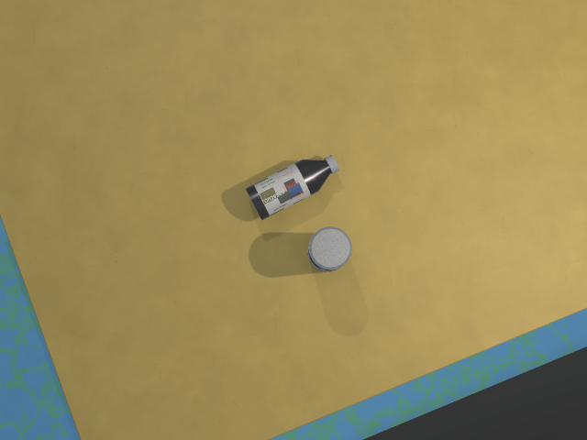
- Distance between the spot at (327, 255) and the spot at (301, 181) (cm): 14.3
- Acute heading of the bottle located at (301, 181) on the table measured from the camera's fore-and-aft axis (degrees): 67
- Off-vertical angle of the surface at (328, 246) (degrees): 90
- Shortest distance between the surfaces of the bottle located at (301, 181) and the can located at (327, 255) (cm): 6.3
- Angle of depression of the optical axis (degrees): 84
